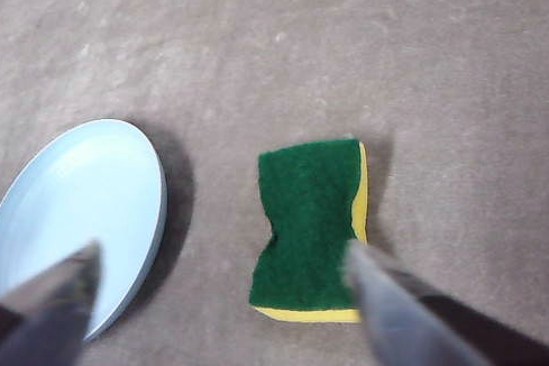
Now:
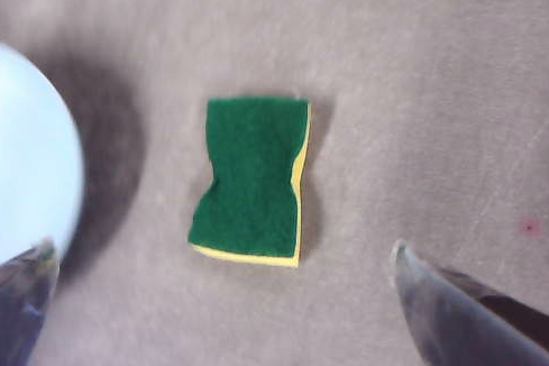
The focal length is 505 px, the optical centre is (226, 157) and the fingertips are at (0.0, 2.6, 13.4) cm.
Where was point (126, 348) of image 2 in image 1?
out of view
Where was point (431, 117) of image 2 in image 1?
[503, 138]
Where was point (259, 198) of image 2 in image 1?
[318, 245]
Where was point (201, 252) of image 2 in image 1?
[267, 315]
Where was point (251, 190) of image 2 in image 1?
[308, 239]
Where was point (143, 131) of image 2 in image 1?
[205, 202]
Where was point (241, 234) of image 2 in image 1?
[303, 287]
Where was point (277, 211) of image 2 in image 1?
[339, 257]
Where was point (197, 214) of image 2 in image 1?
[256, 273]
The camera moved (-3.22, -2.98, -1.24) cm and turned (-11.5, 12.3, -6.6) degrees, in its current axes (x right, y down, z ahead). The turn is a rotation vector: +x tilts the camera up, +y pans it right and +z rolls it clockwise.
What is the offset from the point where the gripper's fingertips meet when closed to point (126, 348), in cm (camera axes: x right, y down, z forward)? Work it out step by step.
Match in image 1: out of view, so can't triangulate
Estimated depth ≈ 32.8 cm
Right of the camera = (x - centre x) * depth / focal length = (126 - 226) * 32.8 / 505 = -6.5 cm
Down from the camera = (y - centre y) * depth / focal length = (348 - 157) * 32.8 / 505 = 12.4 cm
Offset = (right, down, depth) - fingertips = (-6.5, 12.4, 32.8) - (0.0, 2.6, 13.4) = (-6.5, 9.8, 19.4) cm
Between the fingers? no
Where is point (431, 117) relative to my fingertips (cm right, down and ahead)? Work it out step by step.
Match in image 1: (503, 138)
Lens distortion: small
With the camera's turn undone = (503, 138) rotated by (11.5, -12.3, 6.6) degrees = (385, 65)
Shift in y = 65 - 117 = -52 px
Pixels from centre = 65 - 157 = -92 px
Depth = (focal length * move down - pixels from centre * move ahead) / shift = (505 * (-2.98) - (-92) * (-1.24)) / (-52) = (-1504.9 - 114.08) / (-52) = -1618.98 / (-52) = 31.1 cm
Right of the camera = (x - centre x) * depth / focal length = (431 - 226) * 31.1 / 505 = 12.6 cm
Down from the camera = (y - centre y) * depth / focal length = (117 - 157) * 31.1 / 505 = -2.5 cm
Offset = (right, down, depth) - fingertips = (12.6, -2.5, 31.1) - (0.0, 2.6, 13.4) = (12.6, -5.1, 17.7) cm
Between the fingers? no
